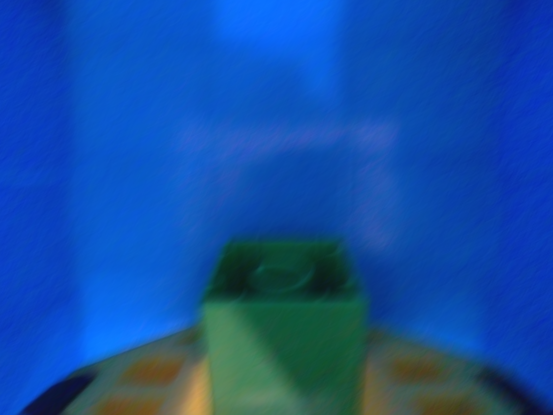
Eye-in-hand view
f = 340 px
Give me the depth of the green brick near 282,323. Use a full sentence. Measured from the camera, the green brick near 282,323 is 0.061 m away.
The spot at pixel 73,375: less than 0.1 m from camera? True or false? true
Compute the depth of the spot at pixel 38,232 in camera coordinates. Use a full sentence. The spot at pixel 38,232 is at a depth of 0.089 m.
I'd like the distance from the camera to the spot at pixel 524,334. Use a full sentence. The photo places the spot at pixel 524,334 at a depth of 0.086 m.
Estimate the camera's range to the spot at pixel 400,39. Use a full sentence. Measured from the camera, the spot at pixel 400,39 is 0.092 m away.
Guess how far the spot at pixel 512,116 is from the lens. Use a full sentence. The camera sees the spot at pixel 512,116 at a depth of 0.089 m.
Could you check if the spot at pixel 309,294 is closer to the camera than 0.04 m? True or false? false
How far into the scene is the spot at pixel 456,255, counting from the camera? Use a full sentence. Looking through the camera, the spot at pixel 456,255 is about 0.098 m away.
